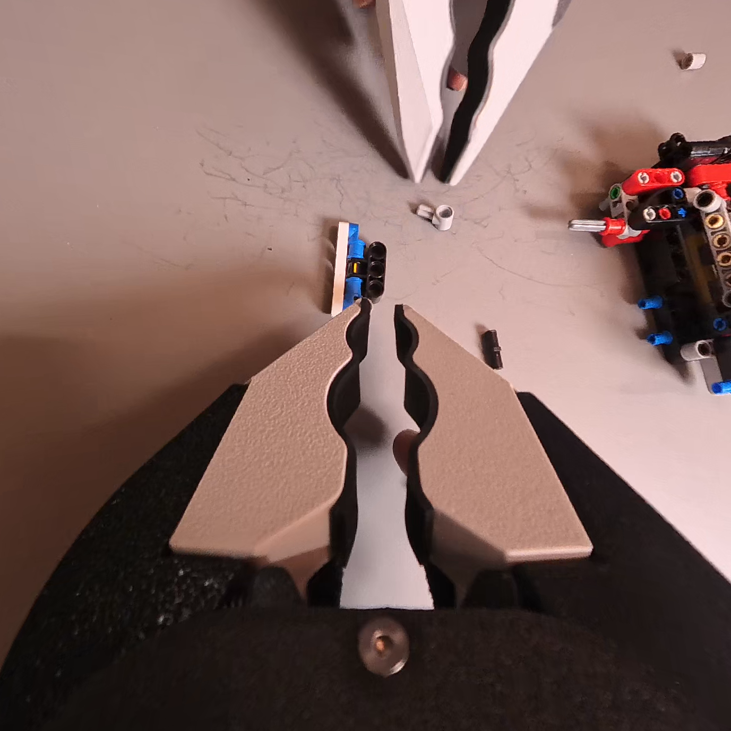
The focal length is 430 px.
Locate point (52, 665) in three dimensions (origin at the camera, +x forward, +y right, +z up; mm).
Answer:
(55, -37, -36)

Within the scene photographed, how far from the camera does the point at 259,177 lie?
0.17 m

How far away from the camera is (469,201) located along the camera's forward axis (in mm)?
184

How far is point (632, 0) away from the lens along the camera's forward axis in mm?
218

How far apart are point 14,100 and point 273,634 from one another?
216 millimetres

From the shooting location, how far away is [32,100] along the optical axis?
6.65 inches

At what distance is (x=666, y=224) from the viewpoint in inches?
6.58

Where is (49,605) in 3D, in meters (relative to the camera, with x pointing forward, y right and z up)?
(0.061, -0.041, -0.031)

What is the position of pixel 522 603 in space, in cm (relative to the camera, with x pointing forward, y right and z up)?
(6.1, 2.2, -3.3)

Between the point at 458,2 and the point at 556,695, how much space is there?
0.730ft

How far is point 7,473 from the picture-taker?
0.479 feet

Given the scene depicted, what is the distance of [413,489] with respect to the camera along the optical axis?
2.97 inches

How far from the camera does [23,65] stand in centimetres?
17.1

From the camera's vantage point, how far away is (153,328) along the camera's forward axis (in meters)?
0.16

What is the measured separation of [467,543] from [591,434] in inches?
5.10

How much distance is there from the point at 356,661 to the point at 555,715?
2.1 centimetres
